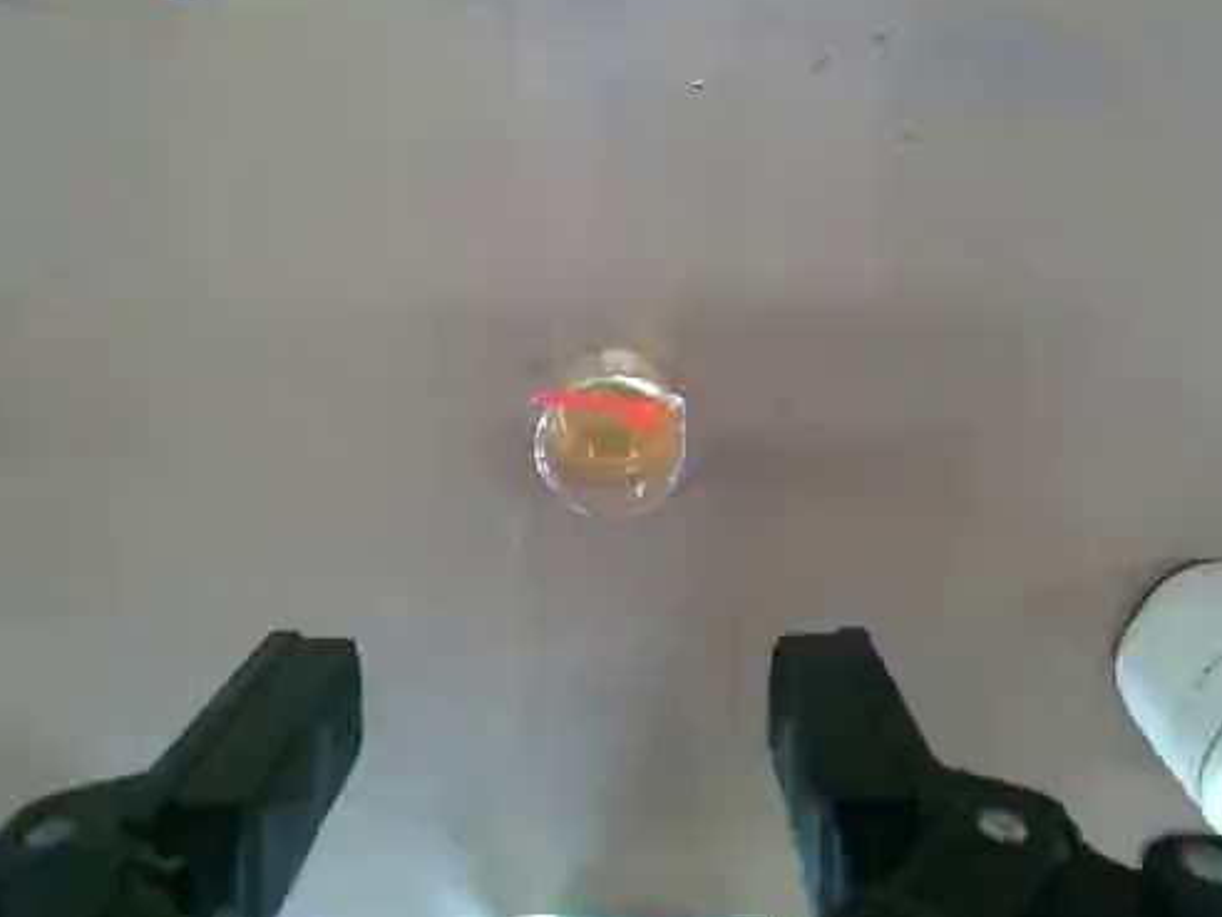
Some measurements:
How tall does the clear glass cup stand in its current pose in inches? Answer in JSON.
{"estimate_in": 3.4}
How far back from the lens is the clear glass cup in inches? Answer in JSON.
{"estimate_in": 21.9}
